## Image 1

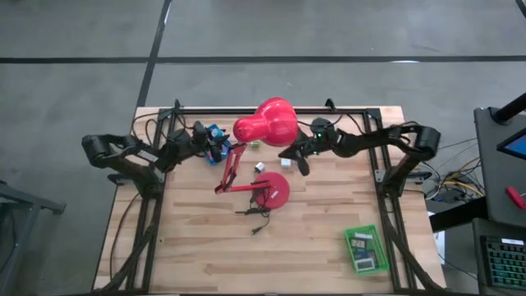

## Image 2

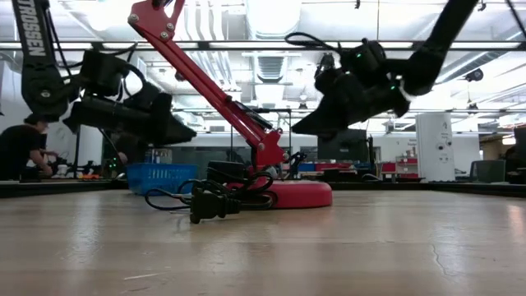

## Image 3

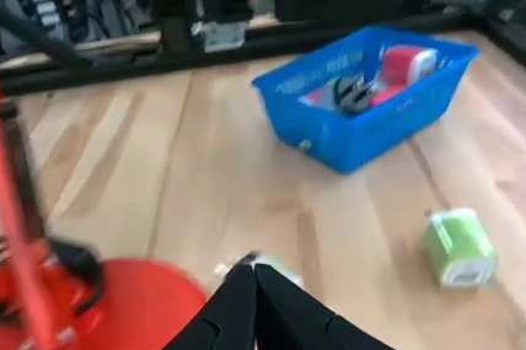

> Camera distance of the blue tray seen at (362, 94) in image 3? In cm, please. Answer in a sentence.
Measured from the camera, the blue tray seen at (362, 94) in image 3 is 31.5 centimeters away.
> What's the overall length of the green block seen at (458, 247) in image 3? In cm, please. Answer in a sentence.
In the real world, the longest dimension of the green block seen at (458, 247) in image 3 is about 4.6 centimeters.
